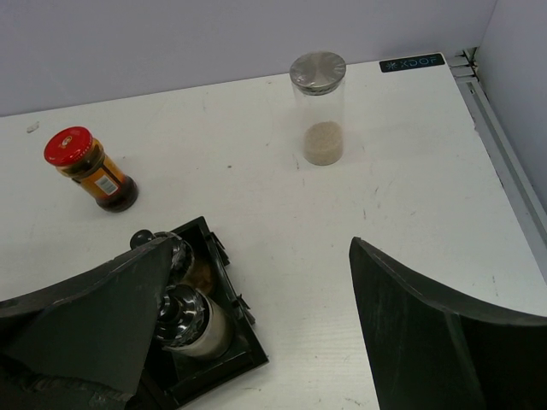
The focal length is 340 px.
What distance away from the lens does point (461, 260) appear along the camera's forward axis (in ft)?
1.34

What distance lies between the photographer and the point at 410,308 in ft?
0.28

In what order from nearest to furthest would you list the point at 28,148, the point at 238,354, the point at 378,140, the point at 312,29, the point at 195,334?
the point at 195,334, the point at 238,354, the point at 378,140, the point at 312,29, the point at 28,148

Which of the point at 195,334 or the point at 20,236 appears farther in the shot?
the point at 20,236

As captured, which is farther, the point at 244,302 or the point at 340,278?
the point at 340,278

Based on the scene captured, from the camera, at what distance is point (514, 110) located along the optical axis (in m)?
0.52

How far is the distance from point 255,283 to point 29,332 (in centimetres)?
38.4

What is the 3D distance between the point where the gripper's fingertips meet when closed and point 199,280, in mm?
261

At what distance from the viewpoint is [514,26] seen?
50.1cm

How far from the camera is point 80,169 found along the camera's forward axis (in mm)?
447

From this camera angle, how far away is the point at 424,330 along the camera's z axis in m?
0.08

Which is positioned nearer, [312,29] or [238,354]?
[238,354]

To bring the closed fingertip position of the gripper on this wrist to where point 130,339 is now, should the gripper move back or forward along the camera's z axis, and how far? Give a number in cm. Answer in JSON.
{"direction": "back", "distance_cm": 4.1}

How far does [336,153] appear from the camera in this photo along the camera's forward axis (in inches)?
19.82

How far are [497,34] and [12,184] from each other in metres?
0.89

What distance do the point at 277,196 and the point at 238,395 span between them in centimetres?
26.9

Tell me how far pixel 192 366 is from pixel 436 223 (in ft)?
1.17

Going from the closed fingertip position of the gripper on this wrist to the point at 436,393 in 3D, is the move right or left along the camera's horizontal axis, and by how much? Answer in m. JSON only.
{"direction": "right", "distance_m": 0.043}

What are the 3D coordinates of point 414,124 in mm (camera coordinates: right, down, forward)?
(226, -137, 532)

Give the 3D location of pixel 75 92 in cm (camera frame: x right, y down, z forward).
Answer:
(-41.1, -24.4, 68.7)

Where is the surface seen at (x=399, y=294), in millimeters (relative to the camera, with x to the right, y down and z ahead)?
(35, 24, 94)

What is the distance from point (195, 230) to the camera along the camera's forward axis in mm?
412

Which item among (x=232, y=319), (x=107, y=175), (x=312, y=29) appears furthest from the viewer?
(x=312, y=29)

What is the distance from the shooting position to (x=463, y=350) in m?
0.06

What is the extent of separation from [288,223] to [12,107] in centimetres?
68.1

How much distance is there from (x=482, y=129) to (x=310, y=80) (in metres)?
0.32

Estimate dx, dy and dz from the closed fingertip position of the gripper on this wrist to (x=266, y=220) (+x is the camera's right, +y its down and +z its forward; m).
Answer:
(-0.005, -0.001, 0.337)
